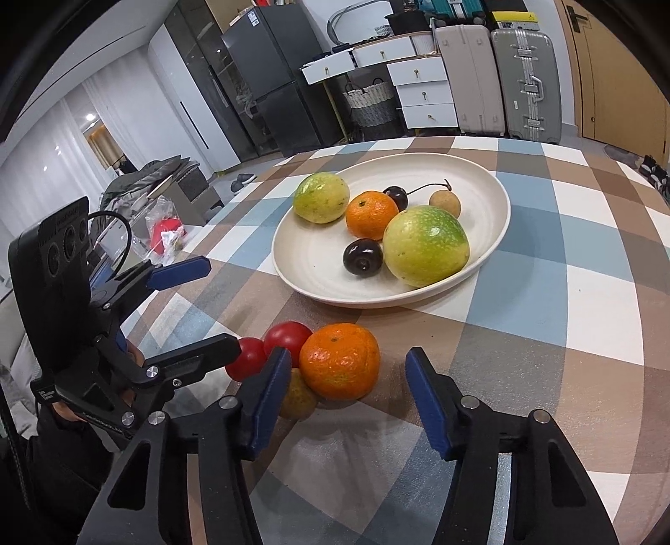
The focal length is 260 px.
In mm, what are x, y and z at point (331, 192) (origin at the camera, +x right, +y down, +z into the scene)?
(-13, -86, 214)

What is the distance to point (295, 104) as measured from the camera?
1627 mm

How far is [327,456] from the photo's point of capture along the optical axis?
11.5 centimetres

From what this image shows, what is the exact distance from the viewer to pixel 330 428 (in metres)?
0.125

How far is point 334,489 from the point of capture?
10.2 cm

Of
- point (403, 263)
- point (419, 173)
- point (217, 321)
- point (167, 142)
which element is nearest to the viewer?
point (403, 263)

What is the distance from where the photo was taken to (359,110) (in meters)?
1.458

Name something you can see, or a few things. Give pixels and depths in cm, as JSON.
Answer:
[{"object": "cream plate", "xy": [335, 300], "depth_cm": 14.7}, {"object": "loose orange", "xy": [340, 361], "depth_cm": 11.2}, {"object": "small yellow-brown fruit", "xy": [297, 394], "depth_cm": 11.8}]

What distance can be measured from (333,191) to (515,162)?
21.6 cm

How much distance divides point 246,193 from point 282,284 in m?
0.313

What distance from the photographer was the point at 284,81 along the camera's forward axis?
1461 mm

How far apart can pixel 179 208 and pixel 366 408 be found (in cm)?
141.6

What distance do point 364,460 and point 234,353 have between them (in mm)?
87

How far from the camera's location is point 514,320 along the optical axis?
0.127 m

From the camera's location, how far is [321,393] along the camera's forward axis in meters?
0.117

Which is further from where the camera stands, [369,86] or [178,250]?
[369,86]

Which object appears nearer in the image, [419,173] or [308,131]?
[419,173]

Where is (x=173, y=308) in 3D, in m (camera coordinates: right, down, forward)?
(-0.218, 0.022, 0.269)
